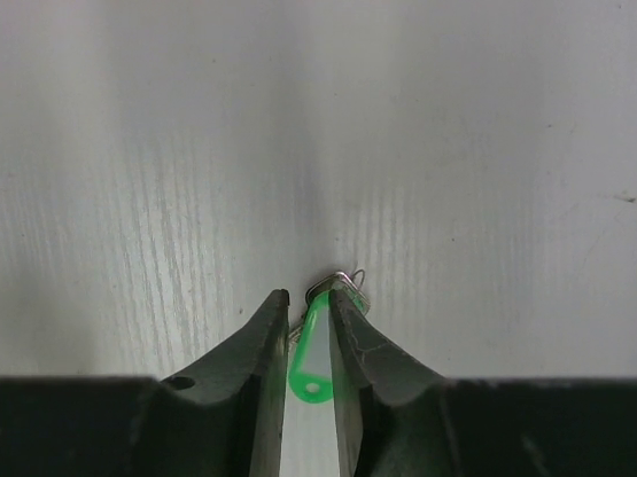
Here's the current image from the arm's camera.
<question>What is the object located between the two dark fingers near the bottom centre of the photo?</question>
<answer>It is a green tag, apparently a plastic key tag, with a metal ring attached.</answer>
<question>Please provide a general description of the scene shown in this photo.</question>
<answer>The photo shows a pale, slightly reflective surface with a few small marks on it. Two black gripper fingers extend from the bottom edge, and a green tag with a metal ring lies between and partly behind them.</answer>
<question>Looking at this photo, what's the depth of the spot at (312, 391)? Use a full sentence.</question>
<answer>In camera coordinates, the spot at (312, 391) has a depth of 18 centimetres.</answer>
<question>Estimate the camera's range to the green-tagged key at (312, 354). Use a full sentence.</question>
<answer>The green-tagged key at (312, 354) has a depth from the camera of 18 centimetres.</answer>
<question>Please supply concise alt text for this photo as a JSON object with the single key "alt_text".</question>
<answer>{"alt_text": "Black gripper fingers positioned over a green tag with a metal ring on a pale grey surface."}</answer>
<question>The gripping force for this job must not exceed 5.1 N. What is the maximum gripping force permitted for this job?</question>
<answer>The maximum permitted gripping force is 5.1 N.</answer>
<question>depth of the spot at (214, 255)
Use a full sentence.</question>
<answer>Looking through the camera, the spot at (214, 255) is about 17 centimetres away.</answer>
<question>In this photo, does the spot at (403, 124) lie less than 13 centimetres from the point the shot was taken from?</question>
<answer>No.</answer>
